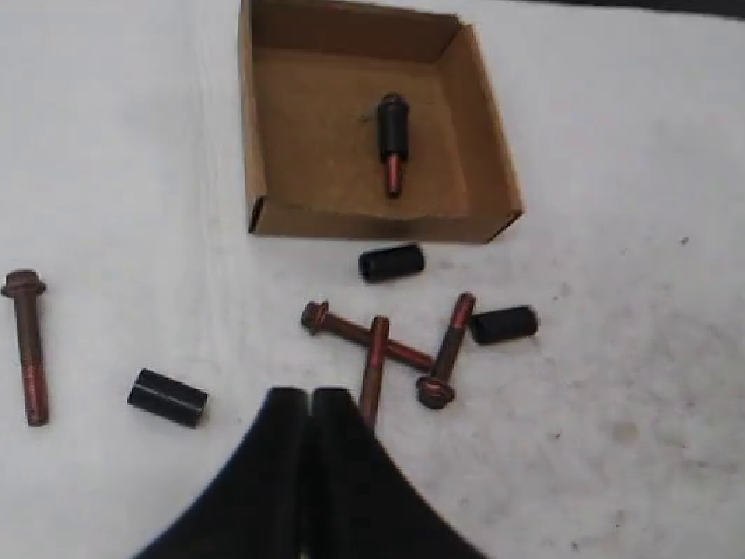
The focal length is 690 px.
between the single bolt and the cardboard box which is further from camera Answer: The cardboard box is the farther one.
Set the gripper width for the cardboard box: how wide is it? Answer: Just about 15.6 centimetres.
